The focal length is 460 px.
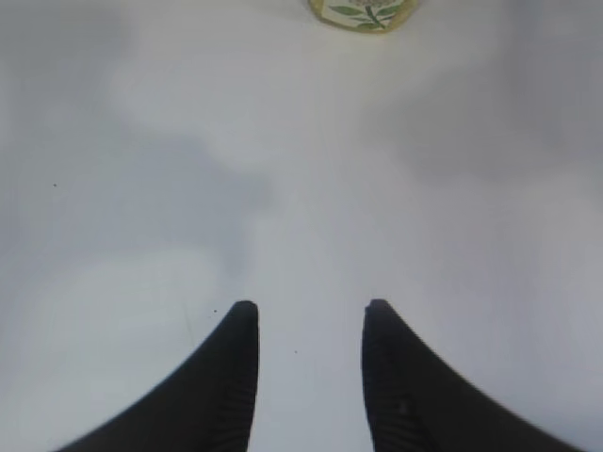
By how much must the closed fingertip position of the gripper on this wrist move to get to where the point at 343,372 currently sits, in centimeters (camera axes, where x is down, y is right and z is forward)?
(6.3, 2.2, 15.1)

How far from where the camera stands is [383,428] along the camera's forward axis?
0.096m

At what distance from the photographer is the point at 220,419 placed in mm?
73

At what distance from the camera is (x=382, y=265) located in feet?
0.898

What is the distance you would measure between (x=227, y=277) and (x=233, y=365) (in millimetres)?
186

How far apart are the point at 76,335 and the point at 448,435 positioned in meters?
0.252

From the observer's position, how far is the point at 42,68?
26.6 cm

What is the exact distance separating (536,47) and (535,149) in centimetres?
6.1

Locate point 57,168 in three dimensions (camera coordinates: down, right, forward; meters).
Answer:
(-0.024, -0.138, 0.265)

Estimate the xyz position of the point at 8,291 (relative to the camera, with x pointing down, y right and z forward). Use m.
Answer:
(0.045, -0.165, 0.263)

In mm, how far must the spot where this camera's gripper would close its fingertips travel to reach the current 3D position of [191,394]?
49

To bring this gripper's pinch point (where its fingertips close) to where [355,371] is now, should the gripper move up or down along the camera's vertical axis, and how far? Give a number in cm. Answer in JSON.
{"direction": "down", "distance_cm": 6.2}

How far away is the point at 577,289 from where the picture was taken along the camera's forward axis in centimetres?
27.9

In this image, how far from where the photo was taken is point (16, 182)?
0.264 m

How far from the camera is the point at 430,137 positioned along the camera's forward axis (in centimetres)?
27.6

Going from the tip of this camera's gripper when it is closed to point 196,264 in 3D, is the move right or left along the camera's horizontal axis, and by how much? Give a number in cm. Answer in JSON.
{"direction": "left", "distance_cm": 6.3}

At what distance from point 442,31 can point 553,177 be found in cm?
10.9

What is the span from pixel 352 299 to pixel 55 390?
0.578 ft

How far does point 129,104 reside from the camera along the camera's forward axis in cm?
26.8

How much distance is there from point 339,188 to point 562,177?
13.4 centimetres

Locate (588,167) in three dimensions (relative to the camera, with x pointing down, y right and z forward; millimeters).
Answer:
(-26, 172, 280)

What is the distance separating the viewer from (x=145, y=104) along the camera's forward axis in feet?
0.879
